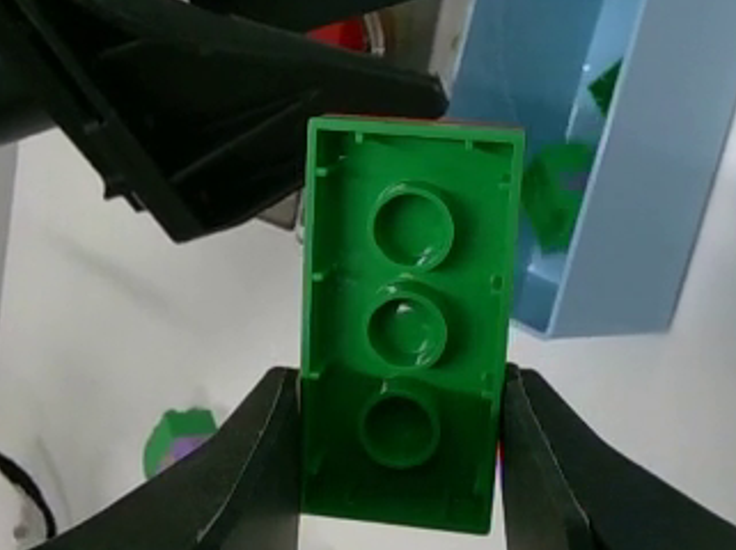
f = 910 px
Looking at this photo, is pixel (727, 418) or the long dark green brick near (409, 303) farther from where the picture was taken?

pixel (727, 418)

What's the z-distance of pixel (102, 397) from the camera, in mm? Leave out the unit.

707

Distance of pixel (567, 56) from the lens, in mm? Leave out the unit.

351

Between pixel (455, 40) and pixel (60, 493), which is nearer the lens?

pixel (455, 40)

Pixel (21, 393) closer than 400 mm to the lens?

No.

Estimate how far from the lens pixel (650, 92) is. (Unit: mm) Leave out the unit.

275

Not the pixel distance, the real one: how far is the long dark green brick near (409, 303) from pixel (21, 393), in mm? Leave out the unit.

780

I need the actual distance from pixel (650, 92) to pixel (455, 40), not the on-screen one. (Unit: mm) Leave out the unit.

162

